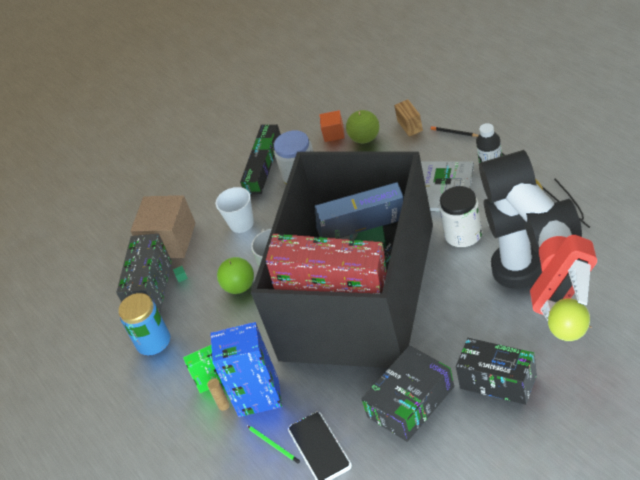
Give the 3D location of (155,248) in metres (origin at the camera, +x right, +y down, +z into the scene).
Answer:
(-0.356, 0.018, 2.318)

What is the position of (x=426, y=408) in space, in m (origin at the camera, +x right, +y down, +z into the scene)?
(0.196, 0.311, 1.975)

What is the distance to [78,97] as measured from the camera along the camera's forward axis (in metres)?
2.91

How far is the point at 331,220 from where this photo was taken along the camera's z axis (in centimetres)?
208.2

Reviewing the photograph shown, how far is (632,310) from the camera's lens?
2063 millimetres

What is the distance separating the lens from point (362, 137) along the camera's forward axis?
8.213 feet

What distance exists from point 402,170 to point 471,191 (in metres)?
0.15

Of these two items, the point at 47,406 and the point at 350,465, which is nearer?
the point at 350,465

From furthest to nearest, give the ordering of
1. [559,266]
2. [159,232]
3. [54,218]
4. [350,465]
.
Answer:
[54,218] > [159,232] > [350,465] > [559,266]

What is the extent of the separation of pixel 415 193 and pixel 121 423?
74.5cm

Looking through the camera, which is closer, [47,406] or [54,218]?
[47,406]

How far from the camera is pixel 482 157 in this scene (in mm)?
2361

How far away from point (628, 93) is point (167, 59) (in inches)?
48.66

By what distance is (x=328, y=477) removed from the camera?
1.95 metres

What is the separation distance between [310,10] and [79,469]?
146.0 centimetres

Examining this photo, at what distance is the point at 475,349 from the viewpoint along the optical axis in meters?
1.99

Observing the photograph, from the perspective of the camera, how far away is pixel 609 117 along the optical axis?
7.980 feet

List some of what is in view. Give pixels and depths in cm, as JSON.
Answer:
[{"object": "box", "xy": [326, 264], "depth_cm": 192.1}]
